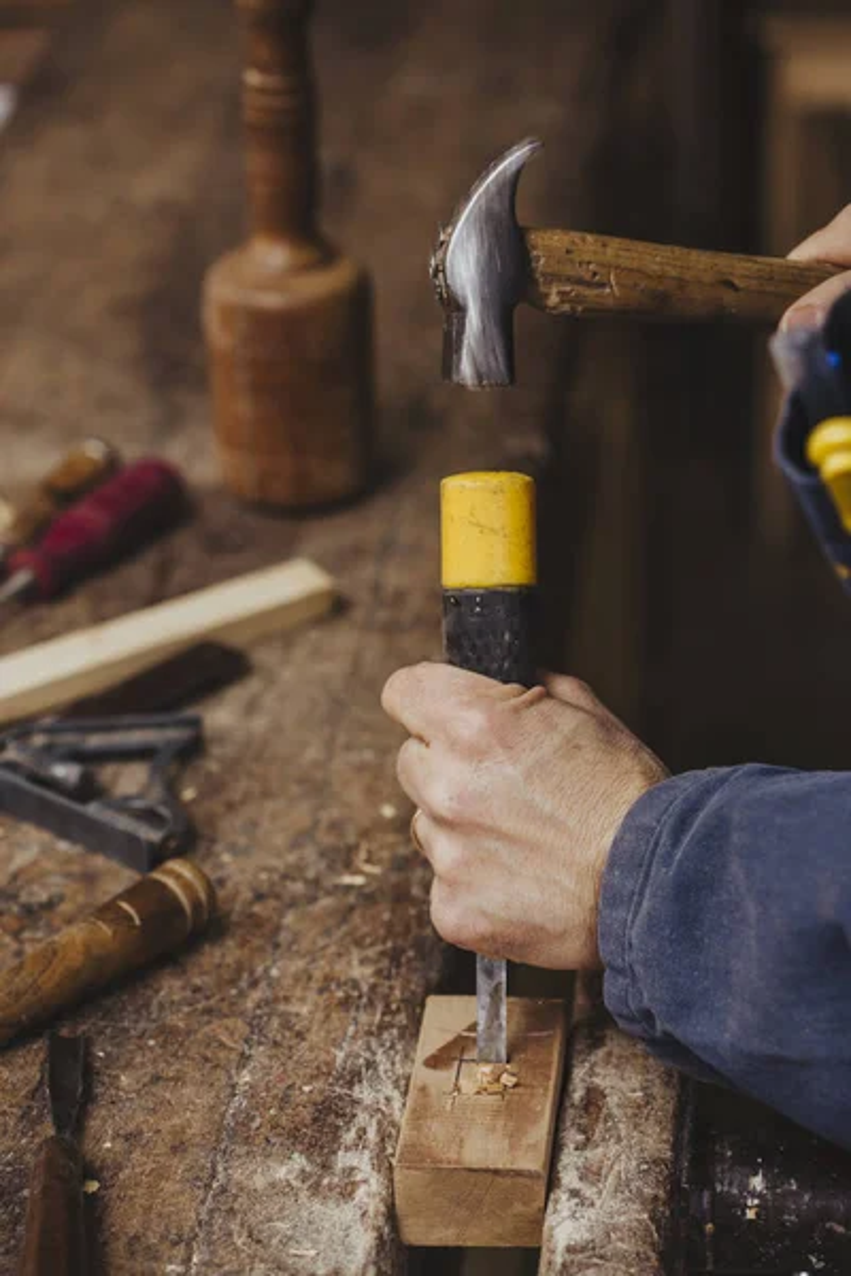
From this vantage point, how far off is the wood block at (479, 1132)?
95.1 cm

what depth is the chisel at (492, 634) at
98.7 cm

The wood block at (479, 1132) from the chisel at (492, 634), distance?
19.5 cm

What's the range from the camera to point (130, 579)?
137.7 cm

